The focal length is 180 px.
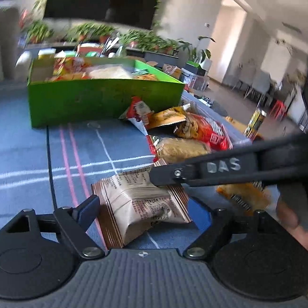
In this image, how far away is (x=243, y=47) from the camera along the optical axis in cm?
316.6

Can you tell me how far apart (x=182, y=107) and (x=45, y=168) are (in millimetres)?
208

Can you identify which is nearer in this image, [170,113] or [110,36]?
[170,113]

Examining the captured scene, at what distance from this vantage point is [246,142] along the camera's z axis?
33.3cm

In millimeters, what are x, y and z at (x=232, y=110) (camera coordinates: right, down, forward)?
(1187, -652, 2421)

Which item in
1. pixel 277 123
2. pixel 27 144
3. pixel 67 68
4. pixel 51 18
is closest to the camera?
pixel 27 144

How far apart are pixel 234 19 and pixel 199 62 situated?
1.859 m

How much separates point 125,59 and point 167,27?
2.516 m

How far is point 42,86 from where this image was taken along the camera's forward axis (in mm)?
173

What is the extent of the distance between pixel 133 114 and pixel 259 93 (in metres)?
4.192

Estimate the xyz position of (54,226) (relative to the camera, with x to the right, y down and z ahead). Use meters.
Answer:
(-0.051, 0.038, 0.077)

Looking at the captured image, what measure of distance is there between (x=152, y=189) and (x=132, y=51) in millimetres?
2377

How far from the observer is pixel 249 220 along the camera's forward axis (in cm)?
8.2

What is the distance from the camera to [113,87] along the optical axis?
0.768 feet

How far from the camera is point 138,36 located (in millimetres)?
2000

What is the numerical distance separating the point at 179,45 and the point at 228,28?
5.563 ft

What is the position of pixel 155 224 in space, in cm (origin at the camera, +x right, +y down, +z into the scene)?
(0.2, 5.9, 13.9)

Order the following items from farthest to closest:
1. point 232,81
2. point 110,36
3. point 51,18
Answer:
point 232,81, point 110,36, point 51,18

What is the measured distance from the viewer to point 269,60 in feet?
12.002

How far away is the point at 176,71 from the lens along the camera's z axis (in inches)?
92.84

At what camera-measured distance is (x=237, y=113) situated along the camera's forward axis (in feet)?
7.927

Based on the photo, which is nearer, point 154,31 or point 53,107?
point 53,107
